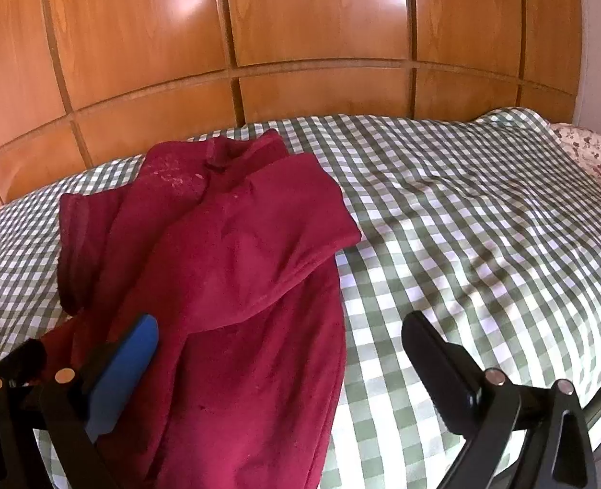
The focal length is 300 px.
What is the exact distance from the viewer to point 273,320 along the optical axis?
0.206m

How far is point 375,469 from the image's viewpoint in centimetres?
14.4

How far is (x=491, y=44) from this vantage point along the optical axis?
480 millimetres

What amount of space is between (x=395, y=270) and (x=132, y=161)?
51.3 centimetres

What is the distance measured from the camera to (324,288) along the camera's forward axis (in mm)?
227

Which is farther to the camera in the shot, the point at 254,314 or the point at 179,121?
the point at 179,121

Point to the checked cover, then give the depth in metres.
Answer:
(494, 247), 0.263 metres

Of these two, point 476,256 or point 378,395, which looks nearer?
point 378,395

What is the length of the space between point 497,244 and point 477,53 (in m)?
0.551

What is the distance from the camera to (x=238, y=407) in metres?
0.157

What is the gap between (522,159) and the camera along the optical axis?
44.1 centimetres

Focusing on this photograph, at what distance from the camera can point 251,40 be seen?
0.449m

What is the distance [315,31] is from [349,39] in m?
0.070

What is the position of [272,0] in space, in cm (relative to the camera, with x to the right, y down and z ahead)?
(-4.1, -44.5, 40.1)

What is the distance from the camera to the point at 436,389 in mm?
79

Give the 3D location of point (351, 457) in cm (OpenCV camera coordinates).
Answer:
(3.5, 13.5, 15.0)

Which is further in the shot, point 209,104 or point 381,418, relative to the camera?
point 209,104

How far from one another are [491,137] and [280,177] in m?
0.495
